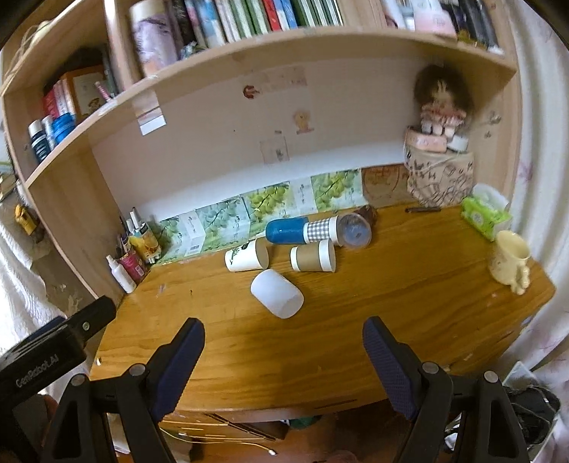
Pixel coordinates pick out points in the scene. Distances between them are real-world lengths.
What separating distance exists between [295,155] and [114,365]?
720 millimetres

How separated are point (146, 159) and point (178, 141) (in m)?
0.117

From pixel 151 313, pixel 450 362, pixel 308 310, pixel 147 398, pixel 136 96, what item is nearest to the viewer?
pixel 147 398

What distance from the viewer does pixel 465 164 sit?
503mm

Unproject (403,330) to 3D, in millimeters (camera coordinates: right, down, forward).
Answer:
(200, 160, 329)

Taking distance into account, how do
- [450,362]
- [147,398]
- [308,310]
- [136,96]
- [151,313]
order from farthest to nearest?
[151,313], [308,310], [136,96], [450,362], [147,398]

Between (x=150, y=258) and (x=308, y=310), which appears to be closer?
(x=308, y=310)

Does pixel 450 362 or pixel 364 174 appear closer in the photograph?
pixel 450 362

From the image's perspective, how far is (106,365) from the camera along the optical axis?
1.215ft

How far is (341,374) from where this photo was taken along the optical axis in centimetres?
29.7

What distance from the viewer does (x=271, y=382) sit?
30.9cm

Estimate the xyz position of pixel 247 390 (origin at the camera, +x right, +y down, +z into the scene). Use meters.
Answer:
(-0.059, 0.247, 0.304)

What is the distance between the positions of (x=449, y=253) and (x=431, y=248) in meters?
0.047

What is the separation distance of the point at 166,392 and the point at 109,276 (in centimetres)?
67.6

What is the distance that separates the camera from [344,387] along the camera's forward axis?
10.92 inches

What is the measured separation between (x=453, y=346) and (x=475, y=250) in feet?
0.886

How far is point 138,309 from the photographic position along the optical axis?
20.40 inches

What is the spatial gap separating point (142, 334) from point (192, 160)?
18.95 inches

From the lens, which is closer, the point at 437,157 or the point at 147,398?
the point at 147,398

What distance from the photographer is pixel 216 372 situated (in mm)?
340

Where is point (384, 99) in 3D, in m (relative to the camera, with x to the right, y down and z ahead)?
(0.280, -0.385, 0.552)

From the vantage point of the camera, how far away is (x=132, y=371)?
62 mm

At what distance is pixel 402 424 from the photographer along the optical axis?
24.84 inches
